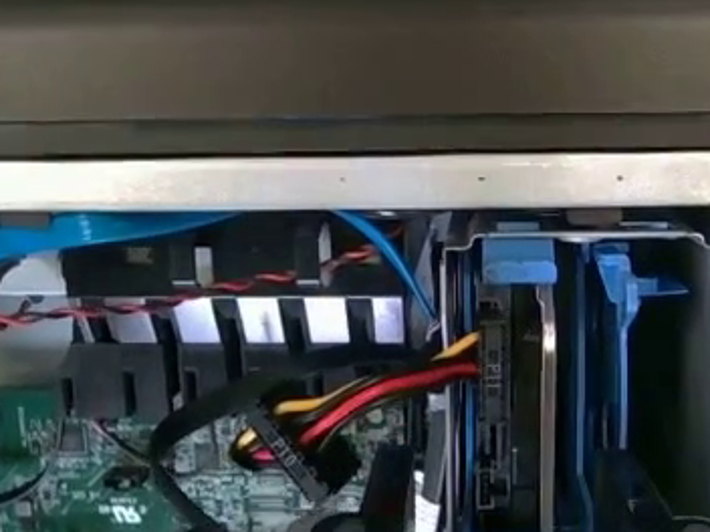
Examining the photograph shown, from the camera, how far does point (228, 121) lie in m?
0.166

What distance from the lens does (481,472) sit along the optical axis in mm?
192

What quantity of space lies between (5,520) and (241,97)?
0.945 feet

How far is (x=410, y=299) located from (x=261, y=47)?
0.100m

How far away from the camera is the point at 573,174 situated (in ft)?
0.517

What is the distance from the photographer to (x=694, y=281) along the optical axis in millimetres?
206

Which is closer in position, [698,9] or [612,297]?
[698,9]

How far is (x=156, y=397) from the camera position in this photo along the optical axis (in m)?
0.266

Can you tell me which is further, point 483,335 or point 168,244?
point 168,244

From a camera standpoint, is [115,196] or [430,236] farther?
[430,236]

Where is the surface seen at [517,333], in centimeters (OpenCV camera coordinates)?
(3.8, 1.6, 18.4)

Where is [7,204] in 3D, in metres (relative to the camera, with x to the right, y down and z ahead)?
(-0.074, -0.013, 0.178)

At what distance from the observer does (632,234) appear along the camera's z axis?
17.3 centimetres

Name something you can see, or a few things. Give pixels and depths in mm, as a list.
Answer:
- disk (511, 424): 189 mm

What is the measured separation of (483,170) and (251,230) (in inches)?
3.77

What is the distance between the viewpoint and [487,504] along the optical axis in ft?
0.636

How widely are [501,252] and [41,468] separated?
0.883ft

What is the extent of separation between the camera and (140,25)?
0.165 metres
